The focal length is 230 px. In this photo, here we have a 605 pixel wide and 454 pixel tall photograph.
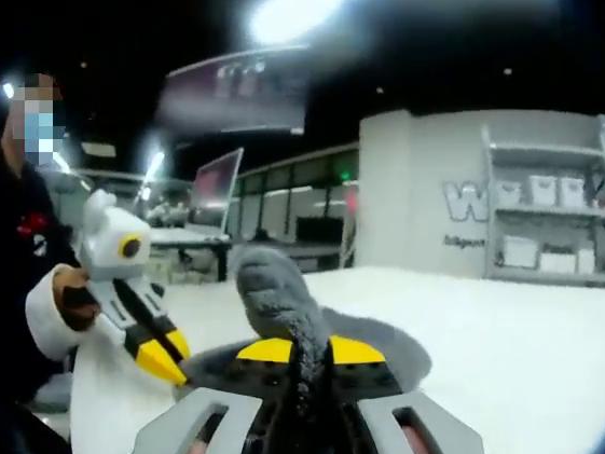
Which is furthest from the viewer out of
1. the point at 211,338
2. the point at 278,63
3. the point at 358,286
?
the point at 358,286

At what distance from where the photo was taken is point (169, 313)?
0.357 m

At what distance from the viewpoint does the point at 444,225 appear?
2262mm

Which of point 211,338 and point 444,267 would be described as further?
point 444,267

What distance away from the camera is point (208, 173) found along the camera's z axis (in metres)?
0.732

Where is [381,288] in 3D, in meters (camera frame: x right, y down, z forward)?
(0.261, 0.203, 0.711)

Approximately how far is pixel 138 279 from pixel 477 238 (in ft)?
9.059

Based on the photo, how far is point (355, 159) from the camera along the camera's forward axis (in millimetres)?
3646

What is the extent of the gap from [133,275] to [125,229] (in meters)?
0.063

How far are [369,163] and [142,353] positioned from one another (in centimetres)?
300.4

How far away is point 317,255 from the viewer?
8.720 feet

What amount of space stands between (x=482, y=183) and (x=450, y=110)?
40.46 inches

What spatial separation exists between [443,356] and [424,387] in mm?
93

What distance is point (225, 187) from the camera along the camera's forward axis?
600 millimetres

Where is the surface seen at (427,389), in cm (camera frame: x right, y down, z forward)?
(14.1, 18.3, 18.1)

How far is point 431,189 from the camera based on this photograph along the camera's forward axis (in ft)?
7.801

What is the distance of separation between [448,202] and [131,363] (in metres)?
2.821

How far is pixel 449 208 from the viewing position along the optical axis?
2231mm

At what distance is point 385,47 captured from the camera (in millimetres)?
1794

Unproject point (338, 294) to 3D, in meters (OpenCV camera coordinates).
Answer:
(0.100, 0.191, 0.621)

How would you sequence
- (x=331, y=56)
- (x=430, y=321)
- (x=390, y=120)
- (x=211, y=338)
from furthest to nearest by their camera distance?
(x=390, y=120) → (x=331, y=56) → (x=430, y=321) → (x=211, y=338)

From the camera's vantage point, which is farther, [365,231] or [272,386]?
[365,231]

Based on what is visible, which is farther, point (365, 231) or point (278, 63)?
point (365, 231)
